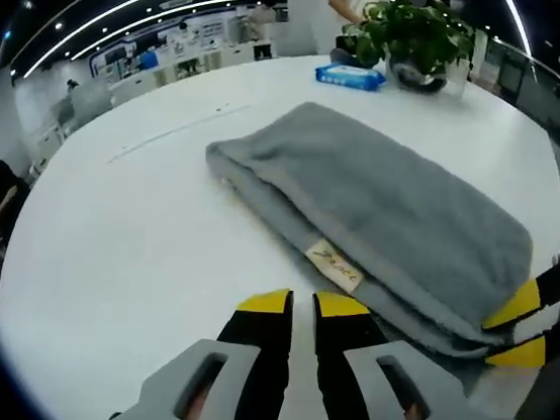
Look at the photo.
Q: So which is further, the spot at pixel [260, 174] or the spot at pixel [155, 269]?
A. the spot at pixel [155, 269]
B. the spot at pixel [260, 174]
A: B.
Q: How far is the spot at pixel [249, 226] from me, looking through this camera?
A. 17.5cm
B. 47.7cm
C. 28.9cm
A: A.
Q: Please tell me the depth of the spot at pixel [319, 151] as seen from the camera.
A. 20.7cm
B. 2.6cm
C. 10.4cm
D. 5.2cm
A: A.
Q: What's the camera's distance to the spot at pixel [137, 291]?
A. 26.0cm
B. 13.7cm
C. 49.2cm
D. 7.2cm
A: B.
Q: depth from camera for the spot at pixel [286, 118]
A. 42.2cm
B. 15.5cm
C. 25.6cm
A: C.
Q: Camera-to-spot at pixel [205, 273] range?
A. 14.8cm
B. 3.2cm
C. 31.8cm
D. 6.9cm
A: A.
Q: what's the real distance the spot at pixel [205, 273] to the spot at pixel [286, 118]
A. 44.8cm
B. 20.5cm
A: B.
